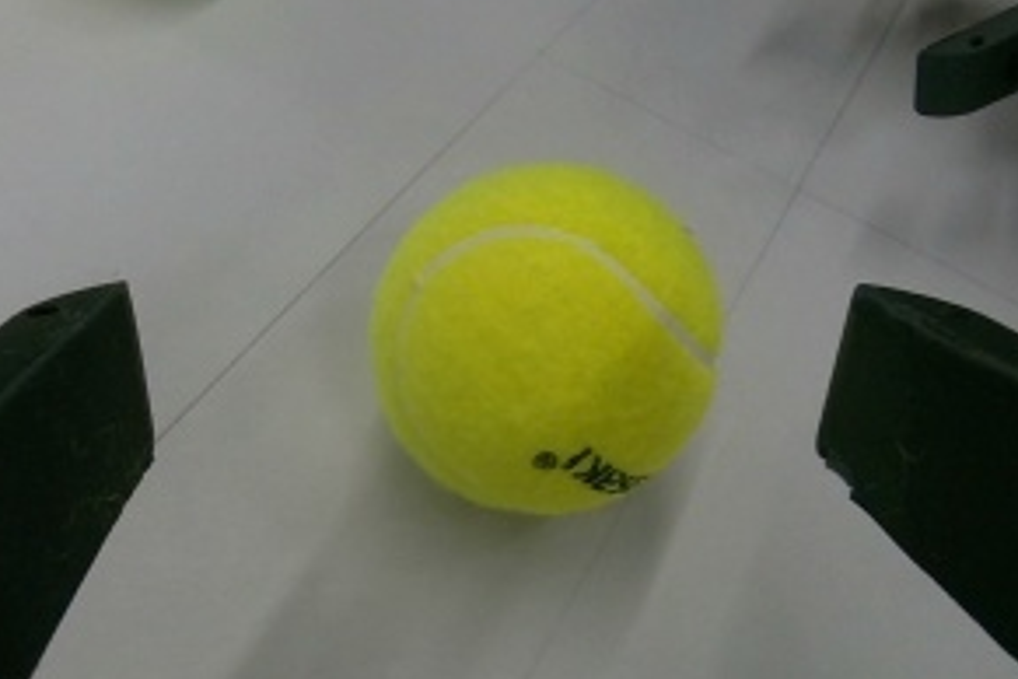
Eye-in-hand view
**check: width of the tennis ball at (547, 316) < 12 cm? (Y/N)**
Y.

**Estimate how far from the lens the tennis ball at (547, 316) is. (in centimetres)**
About 11.9 cm.

